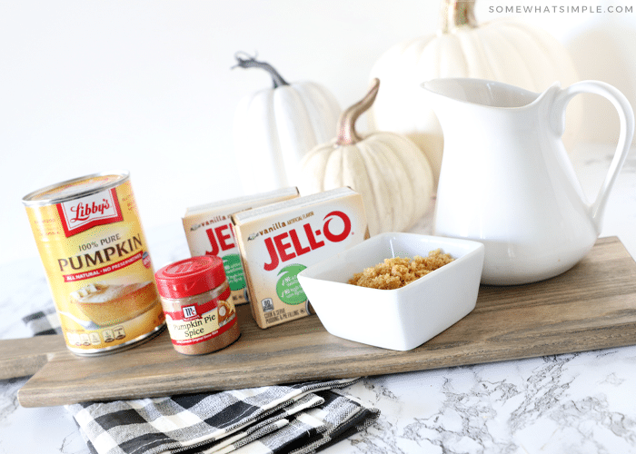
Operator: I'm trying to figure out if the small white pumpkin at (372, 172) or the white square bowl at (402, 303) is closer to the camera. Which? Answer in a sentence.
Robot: Between the small white pumpkin at (372, 172) and the white square bowl at (402, 303), the one closer to the camera is the white square bowl.
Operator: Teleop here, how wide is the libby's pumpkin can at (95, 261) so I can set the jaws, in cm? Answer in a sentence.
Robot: To grasp the libby's pumpkin can at (95, 261), the gripper must open about 7.1 centimeters.
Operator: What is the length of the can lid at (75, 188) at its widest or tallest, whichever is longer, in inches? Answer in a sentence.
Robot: Measured end to end, the can lid at (75, 188) is approximately 3.0 inches.
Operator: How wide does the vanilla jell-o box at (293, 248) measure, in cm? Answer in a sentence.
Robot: A gripper closing on the vanilla jell-o box at (293, 248) needs an opening of about 8.4 centimeters.
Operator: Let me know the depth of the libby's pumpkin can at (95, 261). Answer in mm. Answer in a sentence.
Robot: Measured from the camera, the libby's pumpkin can at (95, 261) is 586 millimeters away.
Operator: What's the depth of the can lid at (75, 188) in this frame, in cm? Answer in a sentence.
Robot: From the viewpoint of this photo, the can lid at (75, 188) is 59.9 centimeters away.
